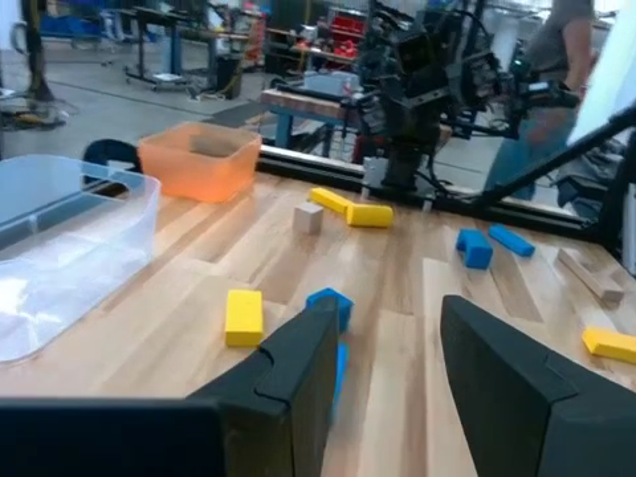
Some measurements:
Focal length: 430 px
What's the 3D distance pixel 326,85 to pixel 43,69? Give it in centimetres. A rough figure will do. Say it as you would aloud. Three hundred seventy-six centimetres
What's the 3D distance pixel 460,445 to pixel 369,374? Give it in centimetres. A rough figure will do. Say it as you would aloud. Nine centimetres
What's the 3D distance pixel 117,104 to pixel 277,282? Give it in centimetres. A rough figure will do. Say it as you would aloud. Five hundred seven centimetres
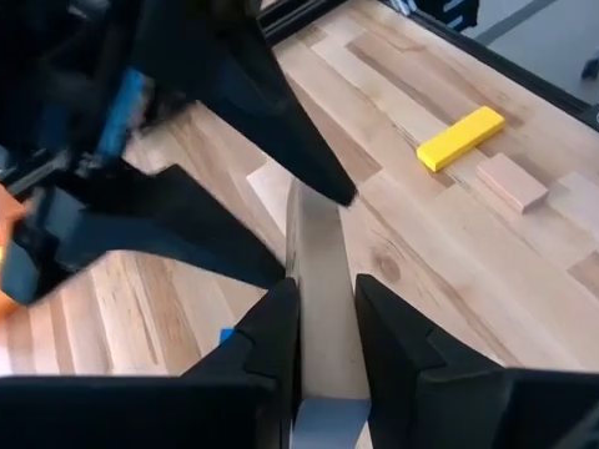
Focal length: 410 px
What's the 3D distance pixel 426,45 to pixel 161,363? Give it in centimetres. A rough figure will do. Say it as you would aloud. Fifty centimetres
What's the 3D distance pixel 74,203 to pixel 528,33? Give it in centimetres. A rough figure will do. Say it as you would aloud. One hundred ninety-eight centimetres
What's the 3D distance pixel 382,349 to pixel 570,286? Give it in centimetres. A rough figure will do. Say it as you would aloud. Thirty-four centimetres
